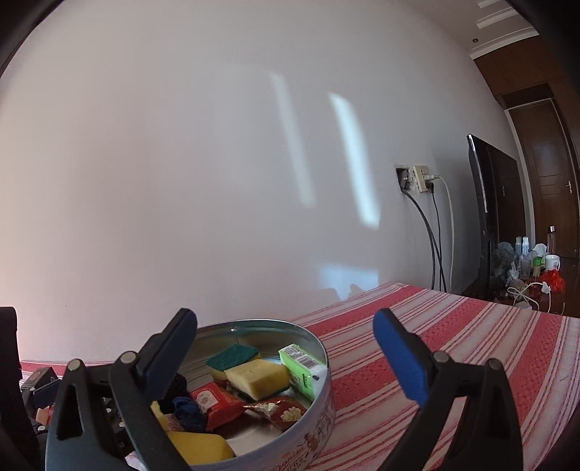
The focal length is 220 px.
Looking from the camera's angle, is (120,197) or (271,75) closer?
(120,197)

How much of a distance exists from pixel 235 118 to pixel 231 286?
35.3cm

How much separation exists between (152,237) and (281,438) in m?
0.391

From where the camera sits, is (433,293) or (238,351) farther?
(433,293)

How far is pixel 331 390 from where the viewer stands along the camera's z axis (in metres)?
0.163

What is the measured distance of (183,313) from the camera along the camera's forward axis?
0.093 m

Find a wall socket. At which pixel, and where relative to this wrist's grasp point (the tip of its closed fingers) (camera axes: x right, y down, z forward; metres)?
(417,179), offset (0.409, -0.248, 0.443)

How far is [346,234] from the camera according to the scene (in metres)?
0.497

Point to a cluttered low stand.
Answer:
(533, 268)

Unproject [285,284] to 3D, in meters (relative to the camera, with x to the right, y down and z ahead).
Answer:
(0.002, 0.077, 0.455)

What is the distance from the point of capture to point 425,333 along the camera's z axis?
0.272 metres

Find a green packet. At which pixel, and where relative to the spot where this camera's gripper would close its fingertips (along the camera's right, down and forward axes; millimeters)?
[301,365], offset (17, 85, 76)

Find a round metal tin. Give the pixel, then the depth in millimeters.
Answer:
(318, 401), 136 millimeters

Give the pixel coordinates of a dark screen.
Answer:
(489, 217)

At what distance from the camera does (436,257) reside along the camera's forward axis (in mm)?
609

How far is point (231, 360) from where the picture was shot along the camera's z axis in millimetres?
271

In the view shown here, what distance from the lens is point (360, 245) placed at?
511 mm

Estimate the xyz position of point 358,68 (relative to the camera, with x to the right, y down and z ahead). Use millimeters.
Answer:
(241, -580, 511)

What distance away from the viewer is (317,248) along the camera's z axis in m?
0.475

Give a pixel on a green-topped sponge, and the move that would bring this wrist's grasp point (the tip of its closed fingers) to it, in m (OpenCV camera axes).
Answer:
[234, 357], offset (-0.070, 0.116, 0.148)

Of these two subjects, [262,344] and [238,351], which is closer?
[238,351]

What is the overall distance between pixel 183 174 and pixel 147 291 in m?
0.238

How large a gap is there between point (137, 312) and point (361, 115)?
0.728m
